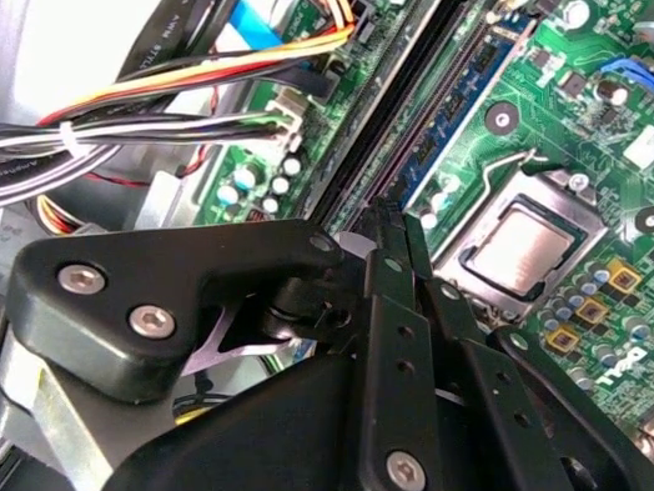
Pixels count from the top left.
Can you tell me whether the processor socket at column 522, row 241 or the spot at pixel column 589, row 476 is closer to the camera?
Options: the processor socket at column 522, row 241 | the spot at pixel column 589, row 476
the spot at pixel column 589, row 476
Let me know the depth of the spot at pixel column 343, row 434.
Options: 14.9 cm | 7.4 cm | 61.3 cm | 30.2 cm
7.4 cm
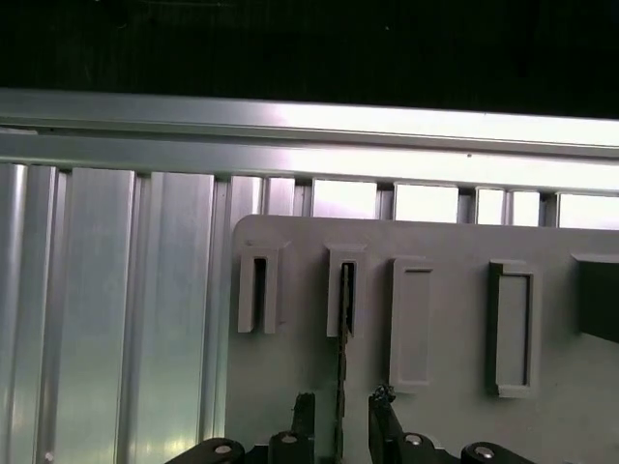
Can you tell me whether the spot at pixel column 394, row 32 or the grey holder plate at column 445, row 243 is closer to the camera?
Options: the grey holder plate at column 445, row 243 | the spot at pixel column 394, row 32
the grey holder plate at column 445, row 243
Let me know the depth of the spot at pixel column 488, row 313.
Options: 35.9 cm | 17.7 cm | 8.8 cm
17.7 cm
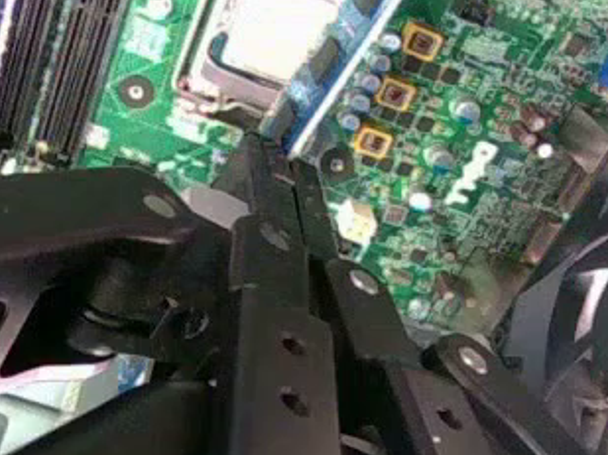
Can you tell me whether the spot at pixel column 146, row 105 or the spot at pixel column 154, row 257 is closer to the camera?
Options: the spot at pixel column 154, row 257 | the spot at pixel column 146, row 105
the spot at pixel column 154, row 257
Let me know the depth of the spot at pixel column 378, row 186.
Options: 29.1 cm | 13.9 cm
29.1 cm
